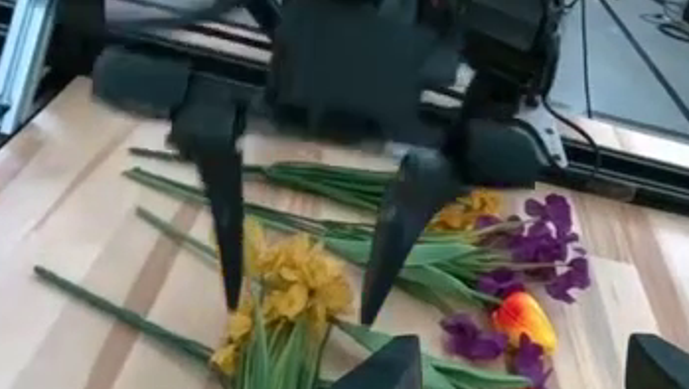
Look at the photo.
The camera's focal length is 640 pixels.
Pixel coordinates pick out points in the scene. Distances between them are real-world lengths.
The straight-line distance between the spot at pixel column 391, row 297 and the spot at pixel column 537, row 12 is 264 mm.
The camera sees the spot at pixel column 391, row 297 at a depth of 438 mm.
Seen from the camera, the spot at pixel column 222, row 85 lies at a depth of 275 mm.
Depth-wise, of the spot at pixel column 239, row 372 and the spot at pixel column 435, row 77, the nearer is the spot at pixel column 435, row 77.
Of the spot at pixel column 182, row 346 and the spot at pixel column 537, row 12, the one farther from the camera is the spot at pixel column 537, row 12.
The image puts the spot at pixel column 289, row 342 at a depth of 348 mm.
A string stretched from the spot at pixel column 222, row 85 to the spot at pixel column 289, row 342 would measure 144 mm.
